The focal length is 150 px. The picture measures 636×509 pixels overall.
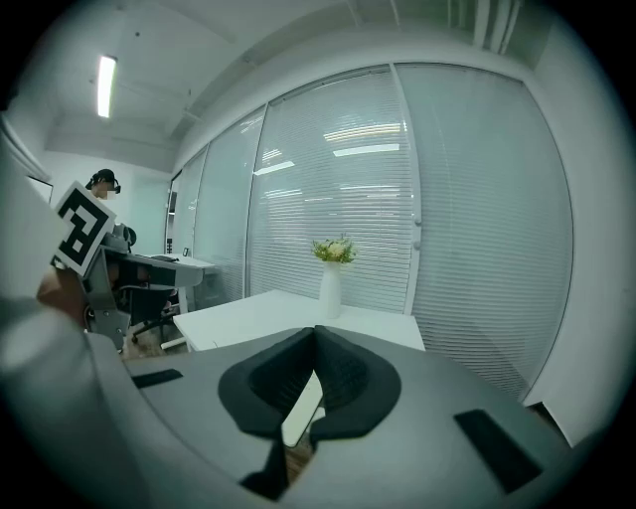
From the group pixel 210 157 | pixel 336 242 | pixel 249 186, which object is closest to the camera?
pixel 336 242

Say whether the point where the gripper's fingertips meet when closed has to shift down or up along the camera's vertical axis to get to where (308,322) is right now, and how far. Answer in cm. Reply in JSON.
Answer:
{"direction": "down", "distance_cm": 20.8}

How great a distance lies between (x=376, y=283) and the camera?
26.07 inches

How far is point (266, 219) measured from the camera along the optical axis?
0.955m

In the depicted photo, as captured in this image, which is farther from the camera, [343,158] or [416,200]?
[343,158]

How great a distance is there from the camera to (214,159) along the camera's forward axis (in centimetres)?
136.4

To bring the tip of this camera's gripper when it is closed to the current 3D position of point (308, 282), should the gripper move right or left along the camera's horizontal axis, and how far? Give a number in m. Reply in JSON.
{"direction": "left", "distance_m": 0.044}

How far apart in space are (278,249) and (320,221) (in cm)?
31.8

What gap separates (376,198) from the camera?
2.174 ft

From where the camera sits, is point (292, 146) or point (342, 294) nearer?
point (342, 294)

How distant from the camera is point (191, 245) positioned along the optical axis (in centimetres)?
152.6

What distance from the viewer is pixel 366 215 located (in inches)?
26.93

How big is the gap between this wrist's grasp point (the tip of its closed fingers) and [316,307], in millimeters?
596

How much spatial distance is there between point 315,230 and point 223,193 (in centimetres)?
105.7

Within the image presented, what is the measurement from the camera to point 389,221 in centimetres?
63.8

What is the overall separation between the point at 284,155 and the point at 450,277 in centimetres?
116.9

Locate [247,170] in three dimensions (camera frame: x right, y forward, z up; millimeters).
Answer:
(-562, 1058, 652)

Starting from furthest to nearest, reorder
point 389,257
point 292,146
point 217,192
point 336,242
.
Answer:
1. point 217,192
2. point 292,146
3. point 389,257
4. point 336,242

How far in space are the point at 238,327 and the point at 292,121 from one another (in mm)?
1280

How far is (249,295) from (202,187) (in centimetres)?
146.2

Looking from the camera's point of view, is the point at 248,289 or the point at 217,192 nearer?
the point at 248,289

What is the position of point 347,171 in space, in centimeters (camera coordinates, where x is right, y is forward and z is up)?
(15.3, 72.0, 41.7)

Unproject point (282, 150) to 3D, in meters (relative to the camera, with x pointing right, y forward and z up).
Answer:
(-0.243, 0.910, 0.698)

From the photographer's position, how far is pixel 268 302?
0.678 meters

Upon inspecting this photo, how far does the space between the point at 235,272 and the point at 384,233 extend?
1102 millimetres

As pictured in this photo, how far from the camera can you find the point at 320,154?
0.787 metres

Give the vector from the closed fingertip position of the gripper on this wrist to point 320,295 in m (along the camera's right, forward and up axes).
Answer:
(0.018, 0.494, -0.129)
